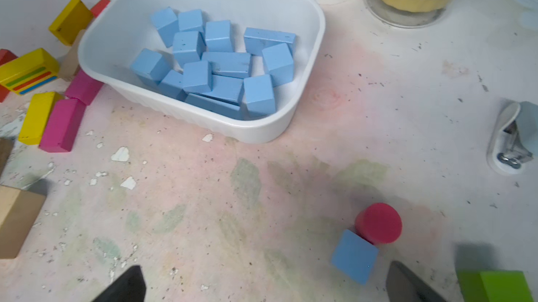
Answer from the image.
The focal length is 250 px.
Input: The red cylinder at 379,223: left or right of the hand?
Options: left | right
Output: right
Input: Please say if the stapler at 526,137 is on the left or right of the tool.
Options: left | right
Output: right
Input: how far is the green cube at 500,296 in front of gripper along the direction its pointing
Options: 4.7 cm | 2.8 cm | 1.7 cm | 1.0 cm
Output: 4.7 cm
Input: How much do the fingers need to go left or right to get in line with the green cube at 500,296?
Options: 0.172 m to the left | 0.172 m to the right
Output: 0.172 m to the right
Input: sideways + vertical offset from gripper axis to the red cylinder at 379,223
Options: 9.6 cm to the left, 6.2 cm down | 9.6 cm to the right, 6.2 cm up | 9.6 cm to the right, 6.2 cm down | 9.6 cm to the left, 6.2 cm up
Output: 9.6 cm to the right, 6.2 cm down
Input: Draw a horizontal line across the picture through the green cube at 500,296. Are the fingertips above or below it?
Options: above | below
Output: above
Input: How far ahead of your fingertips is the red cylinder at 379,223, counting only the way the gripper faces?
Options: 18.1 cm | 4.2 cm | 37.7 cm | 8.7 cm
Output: 8.7 cm
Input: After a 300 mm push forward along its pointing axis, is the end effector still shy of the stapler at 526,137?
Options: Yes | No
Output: No
